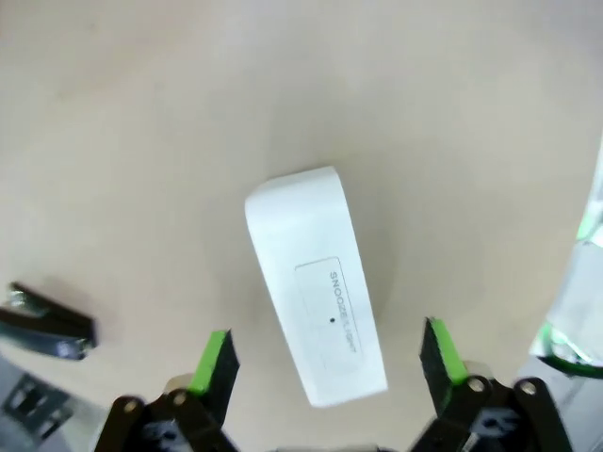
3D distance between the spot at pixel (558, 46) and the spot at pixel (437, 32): 11 centimeters
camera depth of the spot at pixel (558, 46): 18 centimeters
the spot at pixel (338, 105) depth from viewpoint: 20 centimeters
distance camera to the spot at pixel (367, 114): 20 centimeters
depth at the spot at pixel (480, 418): 9 centimeters
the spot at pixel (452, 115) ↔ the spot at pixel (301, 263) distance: 14 centimeters
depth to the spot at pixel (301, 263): 16 centimeters
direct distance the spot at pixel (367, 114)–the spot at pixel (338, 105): 2 centimeters
